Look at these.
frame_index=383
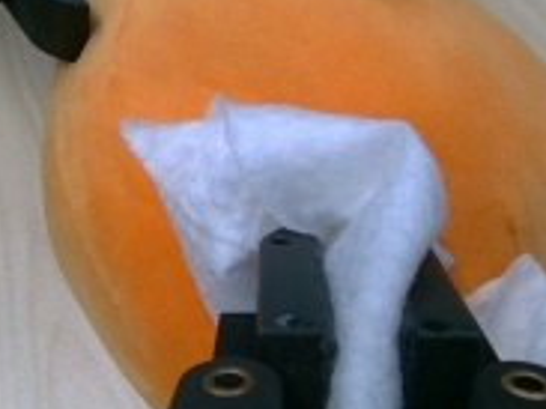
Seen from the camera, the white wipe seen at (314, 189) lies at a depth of 103 millimetres.
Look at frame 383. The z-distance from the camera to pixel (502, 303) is 102 millimetres.
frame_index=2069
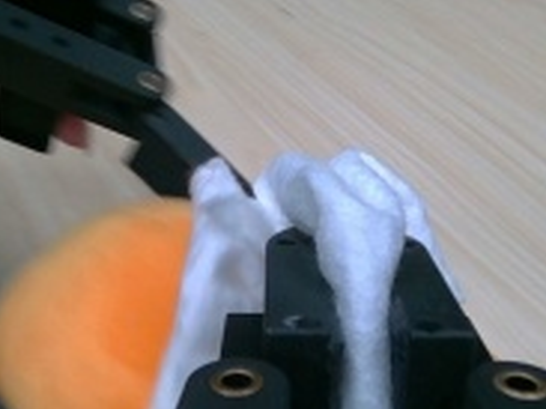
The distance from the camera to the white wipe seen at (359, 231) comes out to 90 millimetres.
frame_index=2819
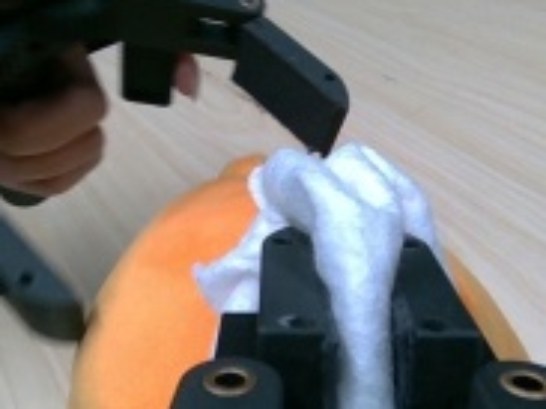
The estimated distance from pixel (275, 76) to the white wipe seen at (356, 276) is 118 millimetres.
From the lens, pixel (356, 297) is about 87 millimetres away.
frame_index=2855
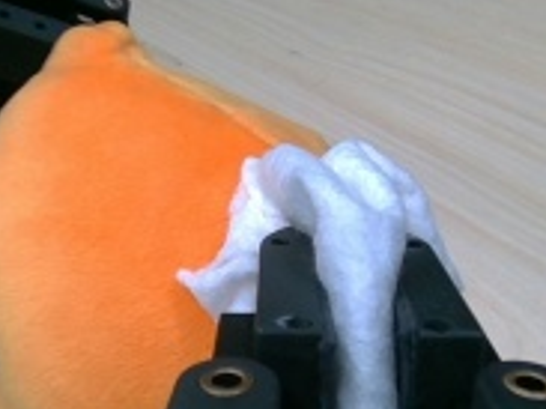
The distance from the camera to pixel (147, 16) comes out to 522 millimetres.
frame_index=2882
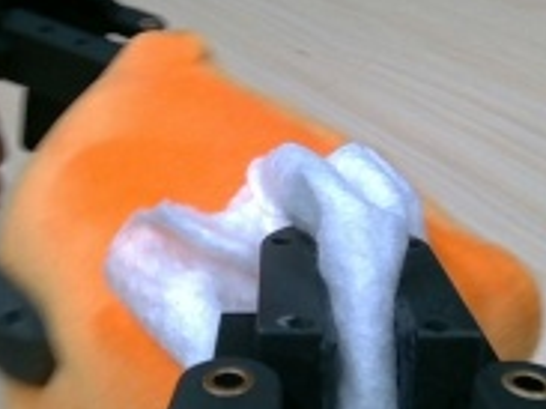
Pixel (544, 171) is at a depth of 309 millimetres.
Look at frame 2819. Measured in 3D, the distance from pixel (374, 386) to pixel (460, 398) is 11 millimetres.
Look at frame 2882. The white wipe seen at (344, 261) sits 89 millimetres from the camera.
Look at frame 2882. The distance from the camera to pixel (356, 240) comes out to 91 millimetres.
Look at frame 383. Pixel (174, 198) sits 111 millimetres from the camera.
